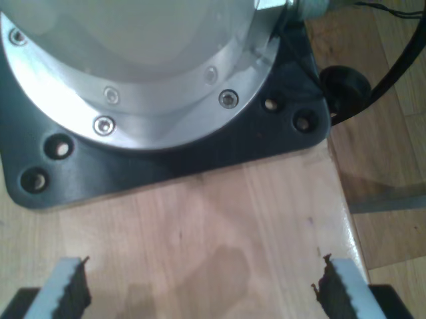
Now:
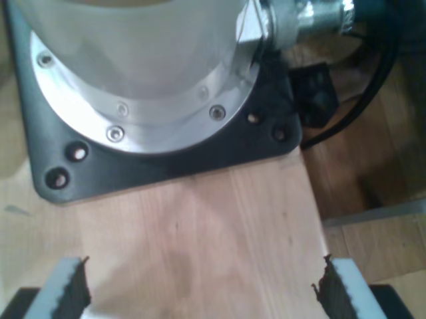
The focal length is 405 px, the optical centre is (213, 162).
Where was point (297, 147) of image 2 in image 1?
[325, 138]
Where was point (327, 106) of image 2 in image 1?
[361, 89]
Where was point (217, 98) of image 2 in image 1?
[228, 80]
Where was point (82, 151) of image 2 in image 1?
[66, 146]
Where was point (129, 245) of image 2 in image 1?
[124, 259]
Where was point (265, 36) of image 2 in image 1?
[291, 2]
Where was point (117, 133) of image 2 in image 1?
[106, 125]
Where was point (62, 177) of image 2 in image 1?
[41, 178]
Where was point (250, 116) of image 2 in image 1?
[267, 102]
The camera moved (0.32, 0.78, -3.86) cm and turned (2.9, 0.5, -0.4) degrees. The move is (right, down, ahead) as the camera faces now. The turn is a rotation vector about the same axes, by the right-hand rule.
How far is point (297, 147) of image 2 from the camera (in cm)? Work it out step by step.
Match in image 1: (325, 138)
Lens distortion: small
With the camera's turn undone = (325, 138) rotated by (-2.9, -0.5, 0.4) degrees = (321, 159)
Shift in x = 321 − 297 = 24 px
Pixels from centre = 321 − 213 = 108 px
Depth = (focal length × move right − pixels from centre × move ahead) / shift = (405 × 0.32 − 108 × (-3.86)) / 24 = (129.6 − (-416.88)) / 24 = 546.48 / 24 = 22.8 cm
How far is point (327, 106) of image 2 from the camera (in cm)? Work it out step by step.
Match in image 1: (361, 89)
Lens distortion: small
With the camera's turn undone = (361, 89) rotated by (-2.9, -0.5, 0.4) degrees = (356, 111)
Shift in x = 356 − 327 = 29 px
Pixels from centre = 356 − 213 = 143 px
Depth = (focal length × move right − pixels from centre × move ahead) / shift = (405 × 0.32 − 143 × (-3.86)) / 29 = (129.6 − (-551.98)) / 29 = 681.58 / 29 = 23.5 cm
